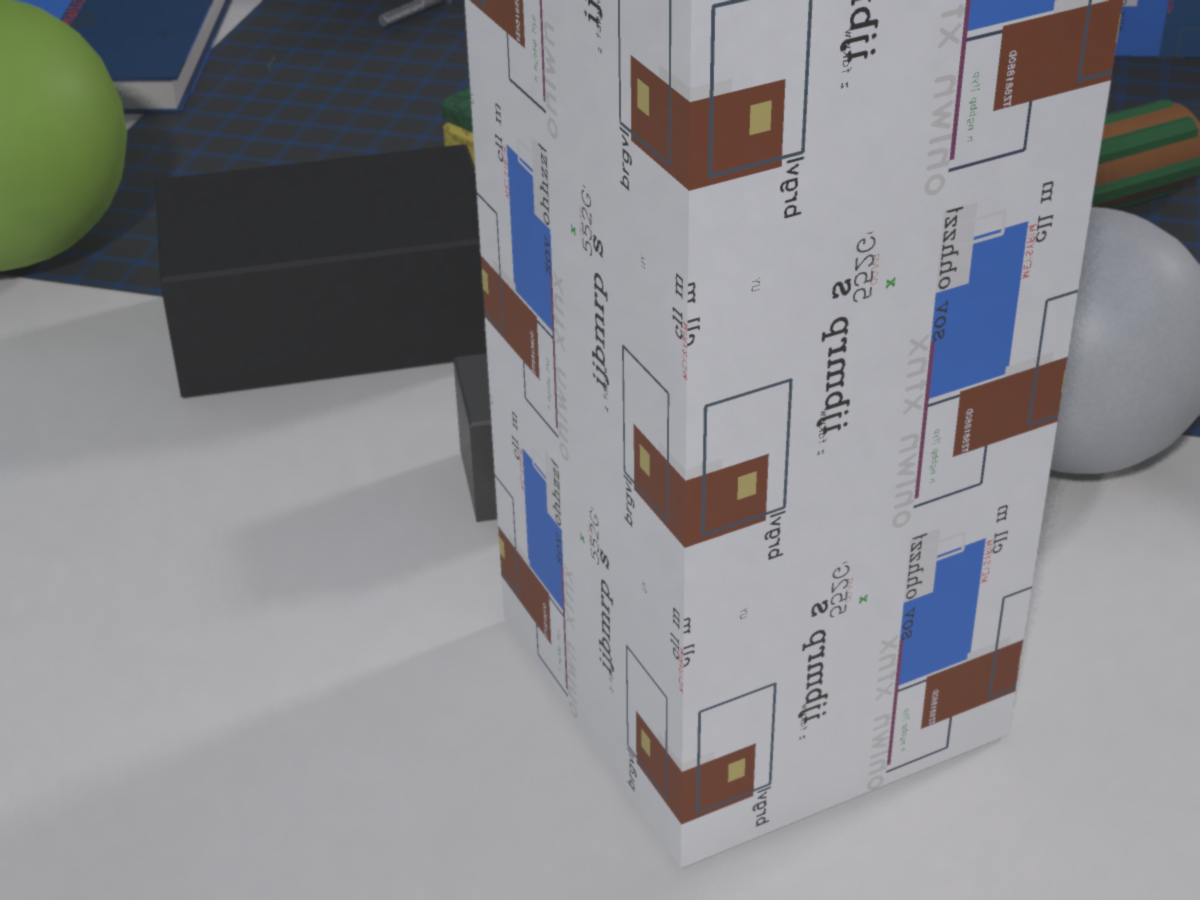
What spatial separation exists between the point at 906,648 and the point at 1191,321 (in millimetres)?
108

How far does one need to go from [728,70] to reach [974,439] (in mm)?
87

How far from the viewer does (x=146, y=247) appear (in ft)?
1.628

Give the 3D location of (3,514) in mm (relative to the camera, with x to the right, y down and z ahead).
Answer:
(-129, 14, 405)

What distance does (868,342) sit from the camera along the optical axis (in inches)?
10.76

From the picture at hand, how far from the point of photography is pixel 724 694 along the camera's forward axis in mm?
301

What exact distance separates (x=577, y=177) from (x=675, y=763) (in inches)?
3.89

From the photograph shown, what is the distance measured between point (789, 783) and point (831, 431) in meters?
0.073

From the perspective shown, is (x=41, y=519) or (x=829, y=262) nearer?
(x=829, y=262)

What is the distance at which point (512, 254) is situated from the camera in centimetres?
31.0

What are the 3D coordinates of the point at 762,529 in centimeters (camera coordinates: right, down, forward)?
(2.5, 1.2, 28.4)

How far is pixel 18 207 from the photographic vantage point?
1.489ft

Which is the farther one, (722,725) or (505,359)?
(505,359)

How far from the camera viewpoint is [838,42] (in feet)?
0.792

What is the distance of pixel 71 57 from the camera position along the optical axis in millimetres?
462

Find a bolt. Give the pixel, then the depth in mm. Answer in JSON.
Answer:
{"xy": [408, 10], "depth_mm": 611}

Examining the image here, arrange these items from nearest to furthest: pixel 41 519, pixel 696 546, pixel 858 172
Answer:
pixel 858 172, pixel 696 546, pixel 41 519

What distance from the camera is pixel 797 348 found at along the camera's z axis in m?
0.267
